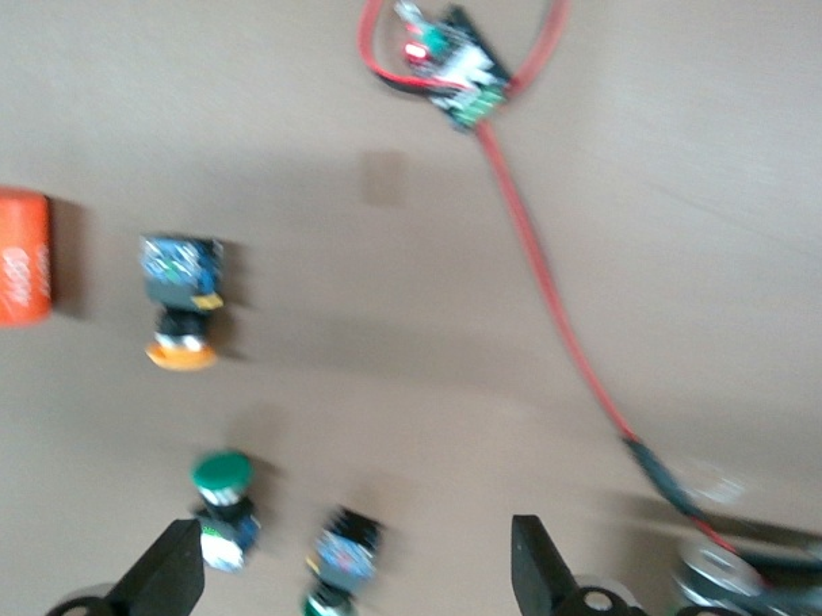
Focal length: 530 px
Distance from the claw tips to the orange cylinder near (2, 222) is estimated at 298 millimeters.
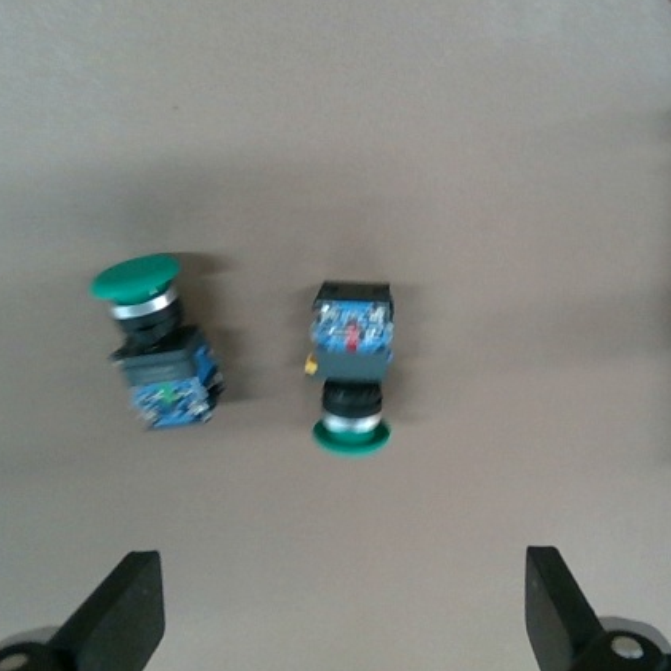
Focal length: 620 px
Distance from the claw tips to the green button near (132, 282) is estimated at 162 millimeters.
